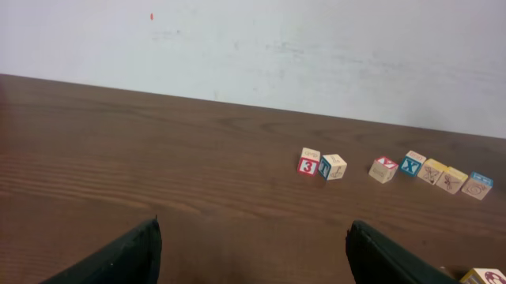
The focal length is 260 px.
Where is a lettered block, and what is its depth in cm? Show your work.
Location: (310, 156)
Endpoints: (305, 173), (312, 150)
Size in pixels = √((312 - 305)² + (173 - 150)²) = 24 px
True size ≈ 3.9 cm
Depth = focal length · true size / size in pixels = 260 · 3.9 / 24 = 42.2 cm
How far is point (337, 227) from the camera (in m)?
0.325
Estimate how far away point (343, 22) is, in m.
0.519
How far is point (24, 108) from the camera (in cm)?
46.1
